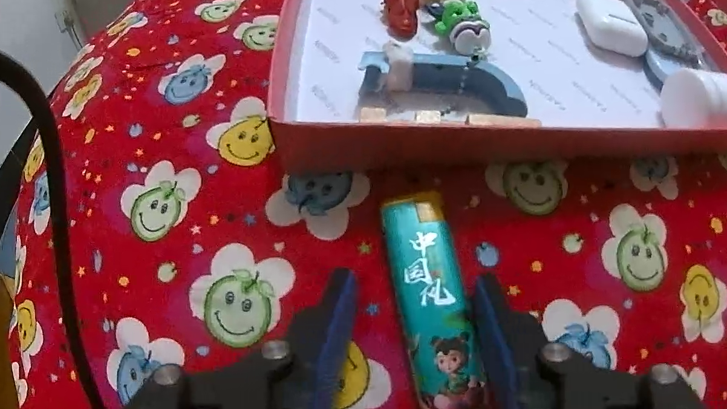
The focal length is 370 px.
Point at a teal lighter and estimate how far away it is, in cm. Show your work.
Location: (430, 299)
Edge pixels: (401, 316), (466, 301)
Size in the image = √((466 - 401)² + (316 - 301)²) = 67 px
Physical size ≈ 2.1 cm
Depth = focal length × physical size / size in the image = 370 × 2.1 / 67 = 11.6 cm
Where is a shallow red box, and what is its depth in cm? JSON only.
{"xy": [488, 141], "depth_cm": 12.9}
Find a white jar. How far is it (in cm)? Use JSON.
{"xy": [703, 99], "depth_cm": 14.1}
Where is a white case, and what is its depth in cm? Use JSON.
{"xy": [609, 23], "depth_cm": 18.6}
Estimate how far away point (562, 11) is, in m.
0.222
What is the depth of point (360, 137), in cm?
12.2
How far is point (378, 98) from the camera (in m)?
0.163
